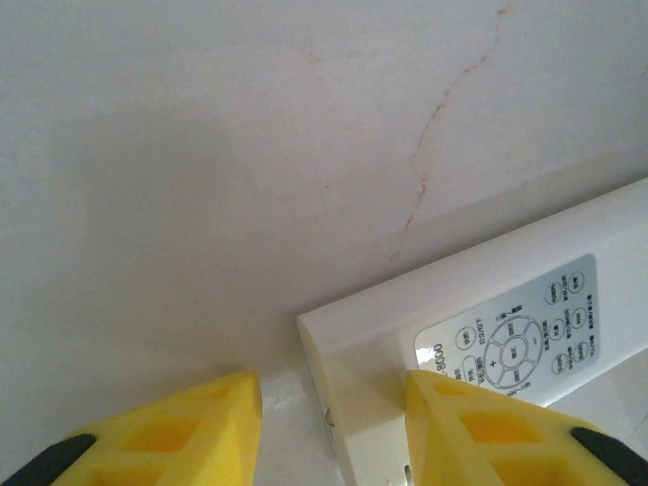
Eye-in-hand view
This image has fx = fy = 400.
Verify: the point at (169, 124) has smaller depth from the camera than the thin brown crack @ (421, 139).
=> Yes
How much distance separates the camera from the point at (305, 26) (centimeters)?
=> The depth is 8.6 centimeters.
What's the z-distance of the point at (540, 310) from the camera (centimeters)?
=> The camera is 10.5 centimeters from the point at (540, 310).
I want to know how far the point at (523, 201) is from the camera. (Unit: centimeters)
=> 11.9 centimeters.
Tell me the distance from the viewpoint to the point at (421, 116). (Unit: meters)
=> Depth: 0.101 meters.
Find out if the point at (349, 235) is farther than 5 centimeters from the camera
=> Yes
